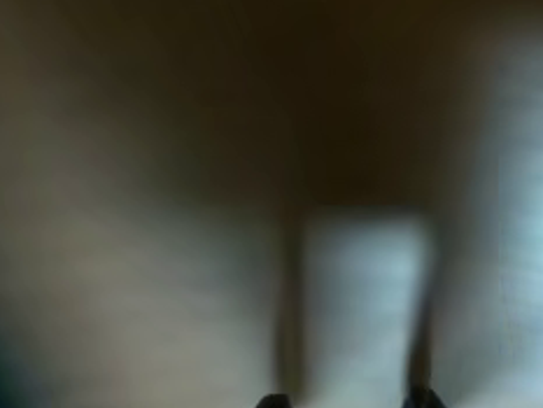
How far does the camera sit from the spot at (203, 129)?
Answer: It's roughly 3.3 inches from the lens.
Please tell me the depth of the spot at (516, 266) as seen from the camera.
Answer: 3.3 inches from the camera.
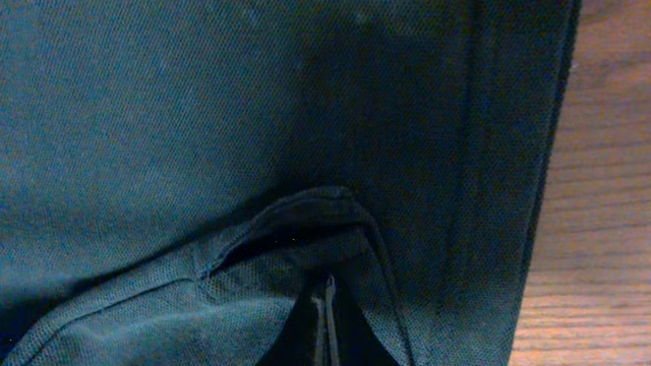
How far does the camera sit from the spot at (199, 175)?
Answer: It's roughly 3.7 inches from the lens.
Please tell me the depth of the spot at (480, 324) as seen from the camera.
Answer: 3.7 inches from the camera.
